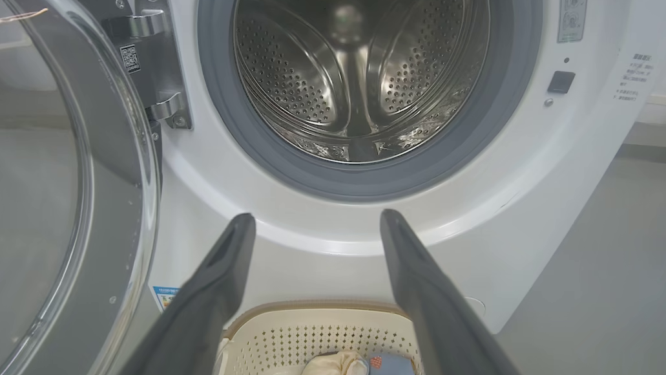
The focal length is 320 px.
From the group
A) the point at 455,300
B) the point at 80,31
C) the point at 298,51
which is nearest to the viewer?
the point at 455,300

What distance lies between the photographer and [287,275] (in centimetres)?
45.9

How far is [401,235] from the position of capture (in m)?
0.092

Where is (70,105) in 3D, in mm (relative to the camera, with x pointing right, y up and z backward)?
(-182, 56, -207)

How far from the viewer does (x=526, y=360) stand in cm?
55.8

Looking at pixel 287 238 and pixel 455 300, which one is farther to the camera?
pixel 287 238

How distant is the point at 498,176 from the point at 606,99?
13.0 centimetres

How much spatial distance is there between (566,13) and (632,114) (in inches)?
5.30

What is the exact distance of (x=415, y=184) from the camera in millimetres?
395

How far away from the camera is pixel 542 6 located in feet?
0.904

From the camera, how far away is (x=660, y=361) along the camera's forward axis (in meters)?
0.566

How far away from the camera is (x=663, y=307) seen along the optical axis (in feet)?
2.173

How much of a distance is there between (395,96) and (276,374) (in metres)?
0.524

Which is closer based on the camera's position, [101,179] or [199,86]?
[101,179]

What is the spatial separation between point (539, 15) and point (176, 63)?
1.118ft

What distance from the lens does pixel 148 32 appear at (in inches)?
10.25

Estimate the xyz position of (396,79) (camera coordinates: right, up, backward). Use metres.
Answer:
(0.122, 0.208, -0.606)

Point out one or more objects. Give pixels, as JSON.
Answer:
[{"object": "washing machine door", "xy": [10, 166]}]
